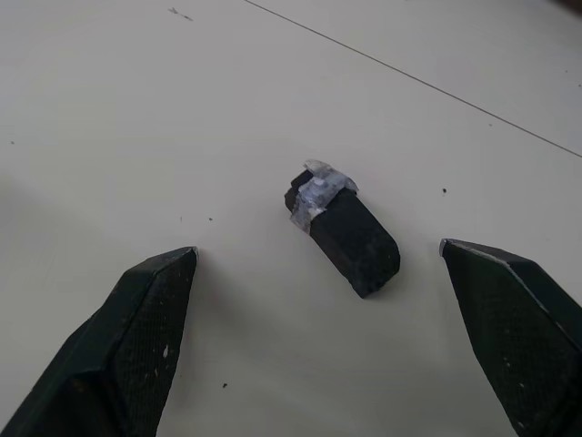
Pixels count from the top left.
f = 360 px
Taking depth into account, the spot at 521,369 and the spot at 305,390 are 2 in apart.
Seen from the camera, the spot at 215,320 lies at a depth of 4 in.
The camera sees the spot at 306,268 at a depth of 4 in.
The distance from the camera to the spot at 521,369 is 3 in.
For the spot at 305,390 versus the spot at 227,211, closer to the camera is the spot at 305,390.
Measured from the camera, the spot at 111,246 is 4 in away.
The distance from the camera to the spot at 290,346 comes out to 4 in.
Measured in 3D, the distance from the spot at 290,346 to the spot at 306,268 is 1 in.
